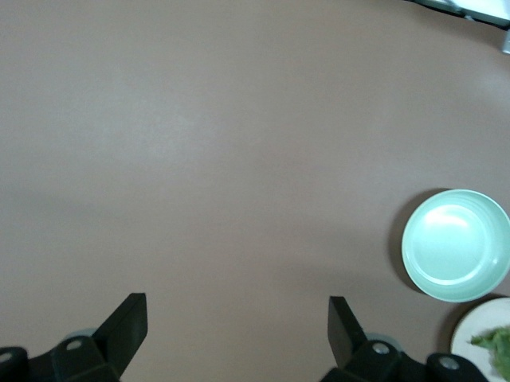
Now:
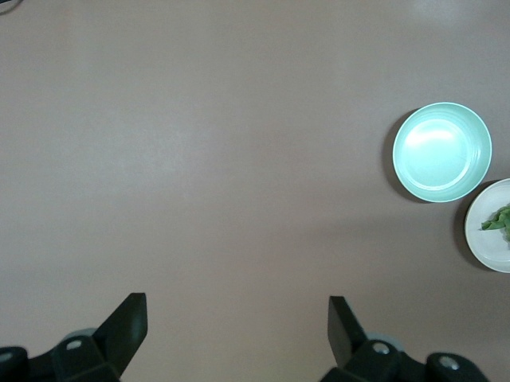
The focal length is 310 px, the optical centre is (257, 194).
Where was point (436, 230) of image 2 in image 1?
[420, 325]
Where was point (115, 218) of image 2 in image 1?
[74, 185]
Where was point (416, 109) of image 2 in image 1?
[446, 189]
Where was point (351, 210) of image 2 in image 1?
[339, 272]
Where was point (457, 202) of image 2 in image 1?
[452, 305]
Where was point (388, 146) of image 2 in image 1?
[403, 216]
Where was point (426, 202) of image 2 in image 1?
[420, 292]
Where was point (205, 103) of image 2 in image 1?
[223, 96]
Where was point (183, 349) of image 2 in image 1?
hidden
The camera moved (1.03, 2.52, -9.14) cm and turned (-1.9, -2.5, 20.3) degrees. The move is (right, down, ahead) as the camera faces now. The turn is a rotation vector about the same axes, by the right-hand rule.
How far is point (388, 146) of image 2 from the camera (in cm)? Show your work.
Same point in image 1: (403, 216)
Lens distortion: small
Corrected for the turn = (403, 216) rotated by (1.9, 2.5, -20.3) degrees = (416, 151)
Disparity in x = 416 - 388 = 28 px
Pixels from centre = 416 - 257 = 159 px
Depth = (focal length * move right - pixels from centre * move ahead) / disparity = (310 * 1.03 - 159 * (-9.14)) / 28 = (319.3 - (-1453.26)) / 28 = 1772.56 / 28 = 63.3 cm
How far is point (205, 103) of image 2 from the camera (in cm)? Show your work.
Same point in image 1: (223, 96)
Lens distortion: small
Corrected for the turn = (223, 96) rotated by (1.9, 2.5, -20.3) degrees = (202, 101)
Disparity in x = 202 - 205 = -3 px, too small to triangulate
Estimated depth: about 62.4 cm
